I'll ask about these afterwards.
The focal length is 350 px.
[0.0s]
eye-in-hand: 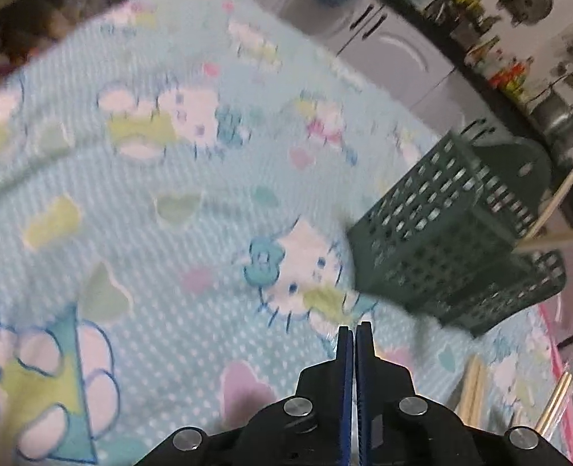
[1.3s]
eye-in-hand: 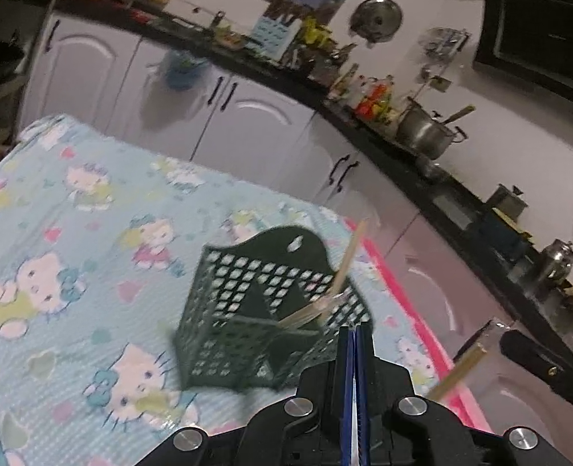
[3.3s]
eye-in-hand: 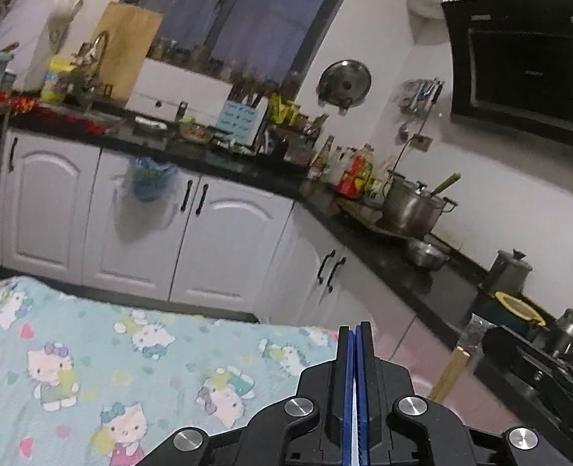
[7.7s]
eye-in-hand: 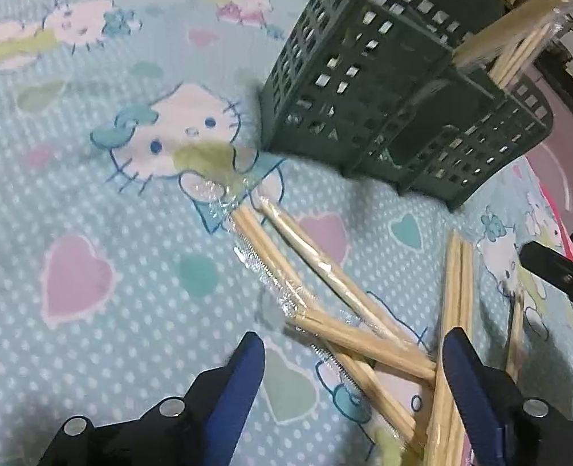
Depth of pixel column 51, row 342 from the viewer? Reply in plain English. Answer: 10.1 cm.
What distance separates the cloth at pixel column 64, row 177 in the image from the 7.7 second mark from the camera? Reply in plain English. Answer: The cloth at pixel column 64, row 177 in the image from the 7.7 second mark sits about 13.6 cm away.
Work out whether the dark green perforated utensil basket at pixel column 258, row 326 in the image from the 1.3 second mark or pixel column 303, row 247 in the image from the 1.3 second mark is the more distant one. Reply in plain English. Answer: Pixel column 303, row 247 in the image from the 1.3 second mark sits farther back.
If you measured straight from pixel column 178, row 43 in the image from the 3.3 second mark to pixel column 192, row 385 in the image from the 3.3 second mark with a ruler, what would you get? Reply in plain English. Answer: Roughly 170.3 cm.
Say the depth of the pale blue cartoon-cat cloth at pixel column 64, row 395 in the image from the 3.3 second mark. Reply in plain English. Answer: Roughly 38.2 cm from the viewpoint.
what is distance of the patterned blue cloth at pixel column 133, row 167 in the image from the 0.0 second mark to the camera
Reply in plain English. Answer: Roughly 20.0 cm.
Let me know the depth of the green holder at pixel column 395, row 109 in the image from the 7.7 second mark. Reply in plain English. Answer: Looks like 18.5 cm.
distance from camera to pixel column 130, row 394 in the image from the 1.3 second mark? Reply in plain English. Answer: Approximately 27.1 cm.
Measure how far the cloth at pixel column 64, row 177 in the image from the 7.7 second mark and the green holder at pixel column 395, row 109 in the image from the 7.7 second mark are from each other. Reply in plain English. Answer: It's about 17.5 cm.
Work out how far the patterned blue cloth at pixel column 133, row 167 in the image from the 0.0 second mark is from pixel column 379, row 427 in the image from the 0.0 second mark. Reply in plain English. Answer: That's roughly 19.4 cm.
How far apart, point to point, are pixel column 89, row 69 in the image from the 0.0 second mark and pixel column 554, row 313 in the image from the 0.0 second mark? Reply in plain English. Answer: Looks like 84.5 cm.
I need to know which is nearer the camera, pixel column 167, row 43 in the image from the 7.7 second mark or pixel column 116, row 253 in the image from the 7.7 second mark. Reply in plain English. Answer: Pixel column 116, row 253 in the image from the 7.7 second mark is the nearer one.
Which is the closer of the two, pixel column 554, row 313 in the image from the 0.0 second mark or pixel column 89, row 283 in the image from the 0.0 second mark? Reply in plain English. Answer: Pretty sure it's pixel column 89, row 283 in the image from the 0.0 second mark.
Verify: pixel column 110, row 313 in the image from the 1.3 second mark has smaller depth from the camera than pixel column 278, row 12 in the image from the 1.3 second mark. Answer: yes
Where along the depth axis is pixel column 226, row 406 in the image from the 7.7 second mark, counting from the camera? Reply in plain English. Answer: Roughly 8.4 cm from the viewpoint.
